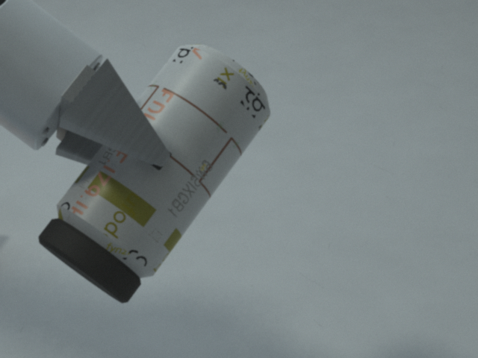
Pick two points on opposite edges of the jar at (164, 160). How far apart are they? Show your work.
Actual size ≈ 13.1 cm
Endpoints: (79, 274), (237, 63)
Size in the image = √((237 - 79)² + (274 - 63)²) = 264 px
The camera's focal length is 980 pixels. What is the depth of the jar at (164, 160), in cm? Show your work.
Depth = focal length · actual size / size in the image = 980 · 13.1 / 264 = 48.6 cm
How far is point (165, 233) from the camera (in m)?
0.480
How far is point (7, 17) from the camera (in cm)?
46.0
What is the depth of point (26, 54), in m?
0.460
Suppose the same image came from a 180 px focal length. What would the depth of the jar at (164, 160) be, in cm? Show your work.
Depth = focal length · actual size / size in the image = 180 · 13.1 / 264 = 8.9 cm
